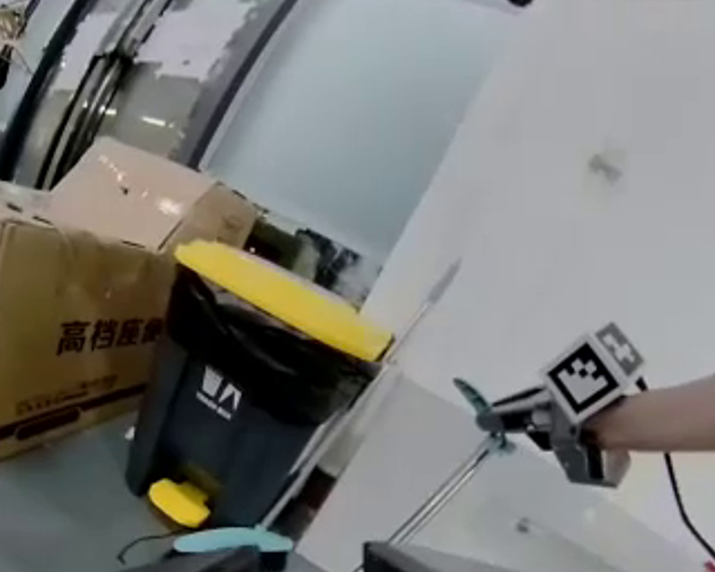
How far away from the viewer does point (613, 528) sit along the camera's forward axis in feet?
1.66

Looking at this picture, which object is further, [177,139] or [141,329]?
[177,139]

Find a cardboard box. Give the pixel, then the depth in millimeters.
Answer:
[50,320], 468 millimeters

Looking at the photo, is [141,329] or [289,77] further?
[289,77]

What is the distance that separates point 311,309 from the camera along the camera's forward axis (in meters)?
0.48

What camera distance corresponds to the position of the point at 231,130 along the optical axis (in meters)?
1.37

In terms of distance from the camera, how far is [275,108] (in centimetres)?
134.6

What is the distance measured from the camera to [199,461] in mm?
515

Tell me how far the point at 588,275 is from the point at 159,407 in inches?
39.68

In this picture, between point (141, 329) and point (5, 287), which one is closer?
point (5, 287)

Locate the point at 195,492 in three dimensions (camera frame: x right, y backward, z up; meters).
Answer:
(-0.346, -0.572, -0.430)

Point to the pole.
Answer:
[418, 519]

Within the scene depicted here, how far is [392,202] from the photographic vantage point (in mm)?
1226

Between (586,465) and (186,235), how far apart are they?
0.87 meters

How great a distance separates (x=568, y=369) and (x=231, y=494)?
55.2 cm

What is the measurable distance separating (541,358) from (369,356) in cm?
52.9

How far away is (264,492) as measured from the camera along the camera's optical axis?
19.65 inches

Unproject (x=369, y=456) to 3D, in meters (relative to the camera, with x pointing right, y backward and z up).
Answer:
(0.031, -0.608, -0.333)

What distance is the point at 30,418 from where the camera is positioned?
1.475 ft
